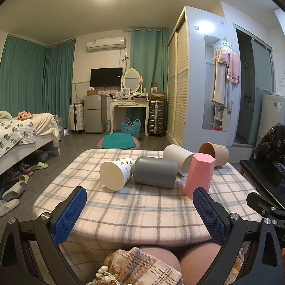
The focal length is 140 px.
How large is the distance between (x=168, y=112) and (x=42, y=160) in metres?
2.286

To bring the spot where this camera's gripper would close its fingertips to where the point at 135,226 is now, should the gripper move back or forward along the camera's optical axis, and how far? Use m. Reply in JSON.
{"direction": "forward", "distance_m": 0.074}

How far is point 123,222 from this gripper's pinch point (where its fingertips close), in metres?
0.133

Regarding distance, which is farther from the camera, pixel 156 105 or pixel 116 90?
pixel 116 90

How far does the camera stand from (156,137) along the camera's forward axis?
2591 millimetres

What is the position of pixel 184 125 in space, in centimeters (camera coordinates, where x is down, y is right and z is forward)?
(-18.7, 47.2, 146.5)

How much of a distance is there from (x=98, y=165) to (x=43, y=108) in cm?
369.1

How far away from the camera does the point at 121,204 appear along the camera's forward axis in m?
0.257

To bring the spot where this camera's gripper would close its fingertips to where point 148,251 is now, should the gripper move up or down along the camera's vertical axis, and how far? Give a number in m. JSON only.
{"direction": "down", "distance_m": 0.121}

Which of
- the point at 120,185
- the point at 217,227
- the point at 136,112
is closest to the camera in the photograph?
the point at 217,227

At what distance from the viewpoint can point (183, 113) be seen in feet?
5.348

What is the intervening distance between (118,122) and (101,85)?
950mm

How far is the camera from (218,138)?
1.459 m

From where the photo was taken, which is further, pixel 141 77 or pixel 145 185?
pixel 141 77

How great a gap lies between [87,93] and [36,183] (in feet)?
6.806

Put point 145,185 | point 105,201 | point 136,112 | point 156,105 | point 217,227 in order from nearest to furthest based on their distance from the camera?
1. point 217,227
2. point 105,201
3. point 145,185
4. point 156,105
5. point 136,112

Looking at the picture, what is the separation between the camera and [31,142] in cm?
102.6

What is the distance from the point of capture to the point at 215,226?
6.2 centimetres

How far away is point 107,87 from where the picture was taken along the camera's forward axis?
8.997 ft

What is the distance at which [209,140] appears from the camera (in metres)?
1.469

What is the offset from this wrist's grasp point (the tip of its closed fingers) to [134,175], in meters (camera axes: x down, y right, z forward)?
(0.034, -0.015, 0.180)

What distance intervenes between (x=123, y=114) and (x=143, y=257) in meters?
2.746

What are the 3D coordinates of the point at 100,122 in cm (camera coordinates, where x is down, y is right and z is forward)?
(-41.7, -86.0, 265.4)

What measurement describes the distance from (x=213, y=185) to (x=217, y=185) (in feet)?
0.050

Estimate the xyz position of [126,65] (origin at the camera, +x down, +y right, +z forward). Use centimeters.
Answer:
(-167.6, -33.4, 259.4)

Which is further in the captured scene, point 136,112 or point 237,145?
point 136,112

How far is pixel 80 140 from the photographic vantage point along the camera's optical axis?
228.7 cm
